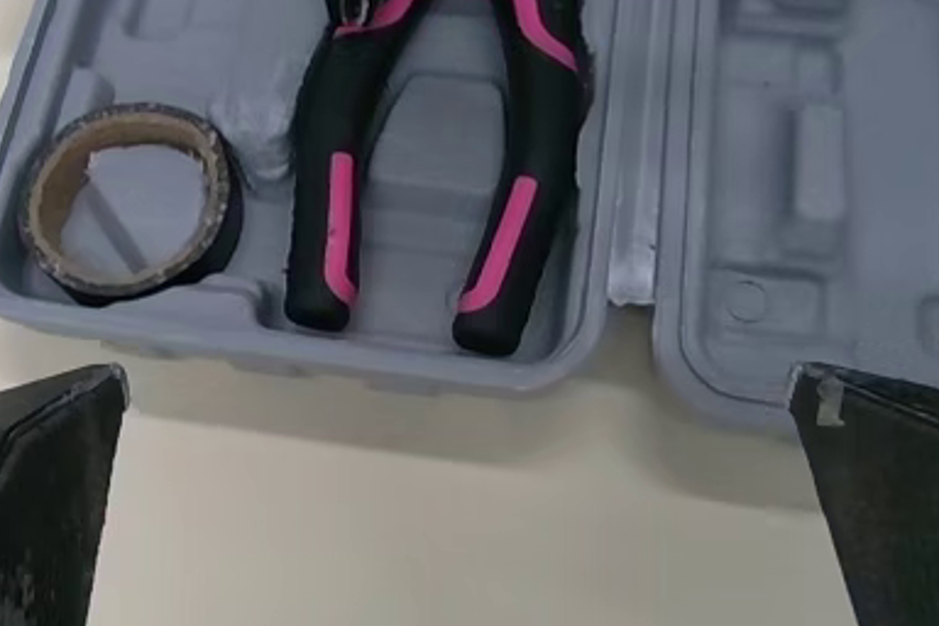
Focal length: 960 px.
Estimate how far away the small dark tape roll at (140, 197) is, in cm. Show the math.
True size ~ 4.4 cm
Endpoints: (19, 231), (236, 171)
Size in pixels = sqrt((236 - 19)**2 + (231 - 171)**2) = 225 px
Depth = focal length * true size / size in pixels = 960 * 4.4 / 225 = 18.8 cm
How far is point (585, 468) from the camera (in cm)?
17.5
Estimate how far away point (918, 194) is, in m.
0.179
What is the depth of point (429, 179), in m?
0.190
